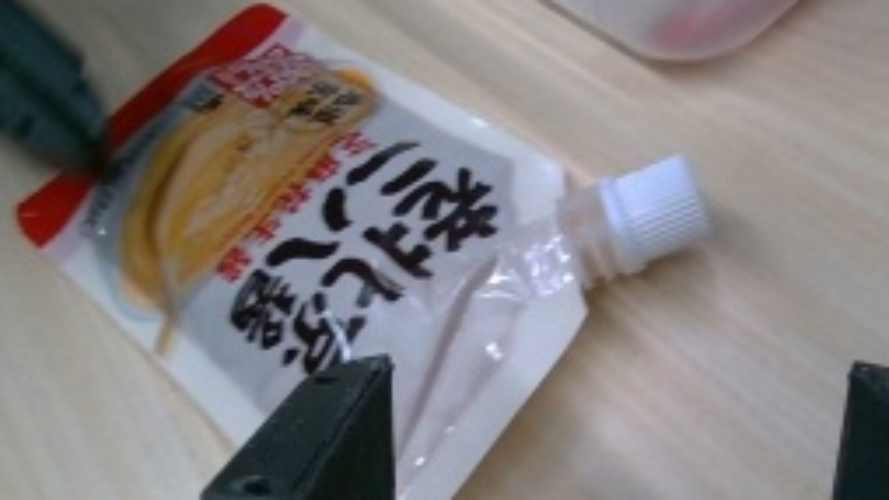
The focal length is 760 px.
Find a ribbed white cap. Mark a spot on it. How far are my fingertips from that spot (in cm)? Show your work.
Where the fingertips would meet: at (602, 397), depth ≈ 11.2 cm
Ribbed white cap: at (659, 218), depth ≈ 14.9 cm
Forward = object depth - fingertip depth = 14.9 - 11.2 = 3.7 cm
Right of the fingertips ≈ 1.4 cm
Down from the fingertips ≈ -3.3 cm
Total distance = sqrt(forward^2 + right^2 + down^2) = sqrt(3.7^2 + 1.4^2 + (-3.3)^2) = 5.2 cm
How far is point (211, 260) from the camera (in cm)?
16.7
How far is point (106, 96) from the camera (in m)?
0.231
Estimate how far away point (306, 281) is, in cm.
15.6
